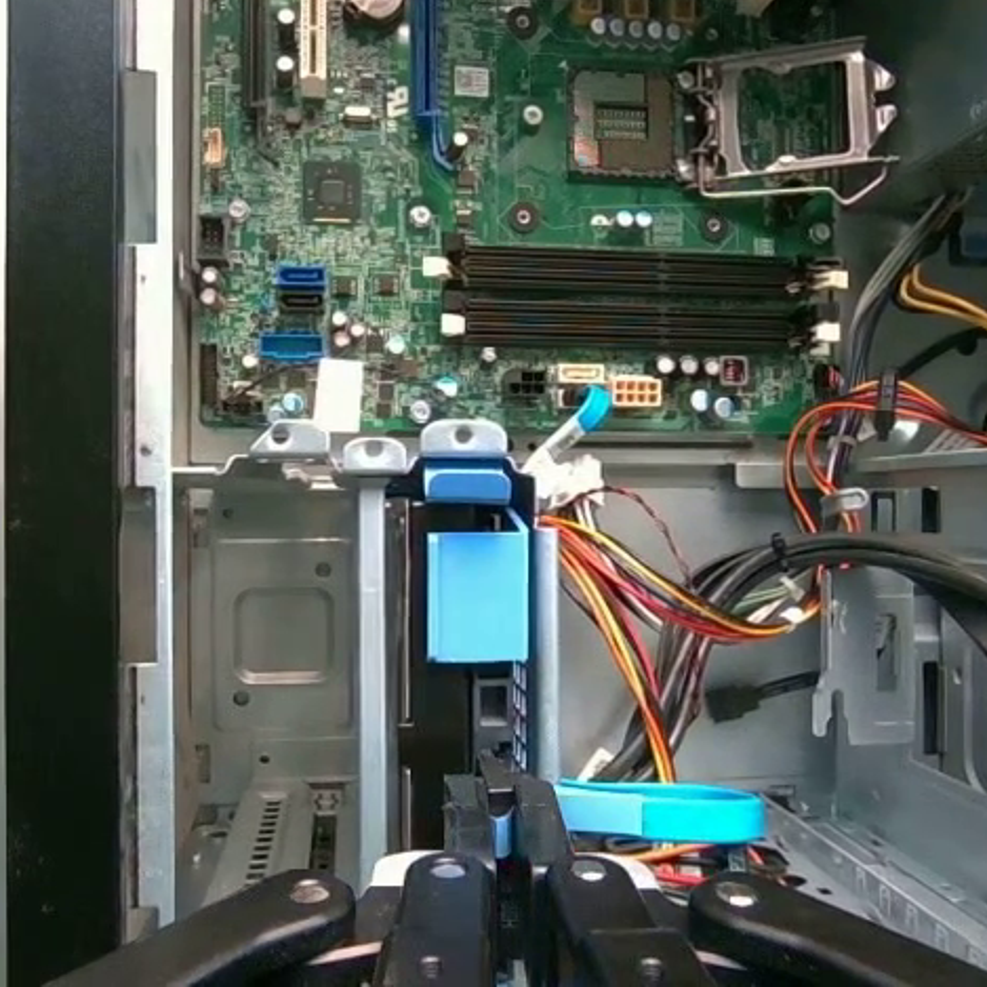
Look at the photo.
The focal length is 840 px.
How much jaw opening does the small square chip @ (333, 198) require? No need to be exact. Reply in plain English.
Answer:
Somewhere near 0.02 m.
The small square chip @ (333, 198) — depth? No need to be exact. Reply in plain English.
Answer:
Close to 0.30 m.
